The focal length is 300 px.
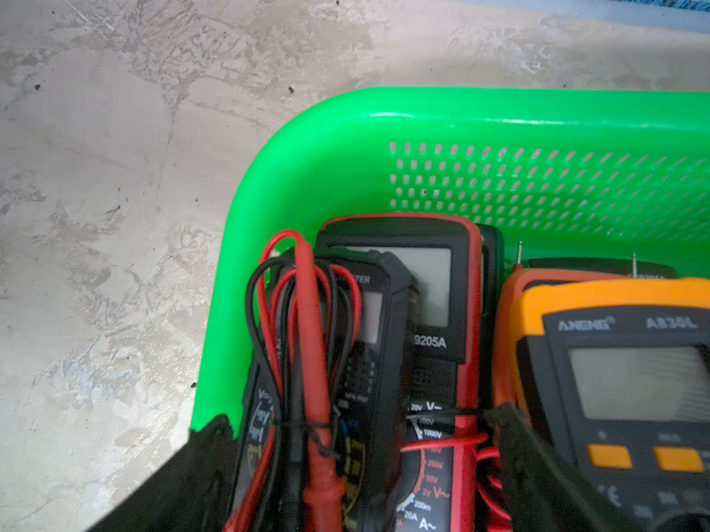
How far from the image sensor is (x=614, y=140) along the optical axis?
12.1 centimetres

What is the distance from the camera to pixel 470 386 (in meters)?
0.130

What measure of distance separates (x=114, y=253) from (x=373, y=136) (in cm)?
24.5

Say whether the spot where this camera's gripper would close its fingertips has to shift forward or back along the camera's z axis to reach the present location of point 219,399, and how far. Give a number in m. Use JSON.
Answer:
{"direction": "forward", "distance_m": 0.030}

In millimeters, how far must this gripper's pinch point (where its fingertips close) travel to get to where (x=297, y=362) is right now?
31

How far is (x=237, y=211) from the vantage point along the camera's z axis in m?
0.135

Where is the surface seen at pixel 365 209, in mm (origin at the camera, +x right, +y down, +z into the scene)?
(6, -32, 179)

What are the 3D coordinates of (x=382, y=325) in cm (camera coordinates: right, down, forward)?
(1.1, 2.1, 11.4)

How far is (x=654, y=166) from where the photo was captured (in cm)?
13.0

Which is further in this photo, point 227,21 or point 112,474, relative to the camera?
point 227,21

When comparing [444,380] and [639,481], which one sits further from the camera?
[444,380]

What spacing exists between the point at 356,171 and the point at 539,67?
0.186 m

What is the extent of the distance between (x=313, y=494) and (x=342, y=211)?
0.412 feet

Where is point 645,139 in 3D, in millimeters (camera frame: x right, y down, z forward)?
(120, -48, 118)

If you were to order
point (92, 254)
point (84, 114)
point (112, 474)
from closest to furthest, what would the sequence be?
point (112, 474) < point (92, 254) < point (84, 114)

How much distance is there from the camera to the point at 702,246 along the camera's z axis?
0.178m

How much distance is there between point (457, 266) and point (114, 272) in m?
0.273

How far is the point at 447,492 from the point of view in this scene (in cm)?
12.3

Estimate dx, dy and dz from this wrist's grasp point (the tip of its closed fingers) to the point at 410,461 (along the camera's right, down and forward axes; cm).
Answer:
(2.0, 2.9, 3.4)

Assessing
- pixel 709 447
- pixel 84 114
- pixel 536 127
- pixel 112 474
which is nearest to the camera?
pixel 709 447

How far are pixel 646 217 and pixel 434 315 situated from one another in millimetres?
139

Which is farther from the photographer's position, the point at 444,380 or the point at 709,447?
the point at 444,380

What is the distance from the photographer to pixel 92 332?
250 mm

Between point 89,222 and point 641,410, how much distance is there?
368 millimetres

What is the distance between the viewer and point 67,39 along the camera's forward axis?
0.295 meters

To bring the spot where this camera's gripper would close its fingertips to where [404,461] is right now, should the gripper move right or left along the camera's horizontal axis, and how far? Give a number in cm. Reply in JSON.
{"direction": "right", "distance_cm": 1.8}

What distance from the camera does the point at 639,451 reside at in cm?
8.4
